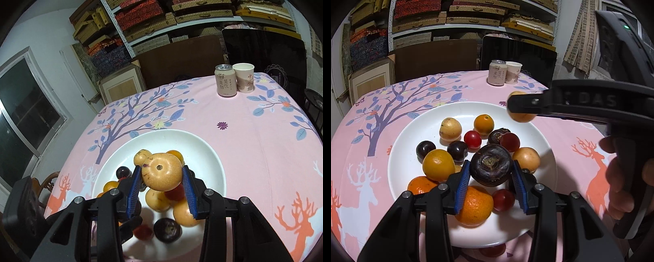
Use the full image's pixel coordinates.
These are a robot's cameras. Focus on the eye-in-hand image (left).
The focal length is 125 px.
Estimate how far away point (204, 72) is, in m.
1.018
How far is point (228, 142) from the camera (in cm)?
23.1
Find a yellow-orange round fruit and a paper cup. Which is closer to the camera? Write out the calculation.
Yellow-orange round fruit: pixel (161, 174), depth: about 10.9 cm
Paper cup: pixel (245, 77), depth: about 27.1 cm
Comparison: 10.9 < 27.1
Closer to the camera: yellow-orange round fruit
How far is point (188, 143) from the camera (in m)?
0.238
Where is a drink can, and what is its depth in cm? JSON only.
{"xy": [225, 80], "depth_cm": 29.0}
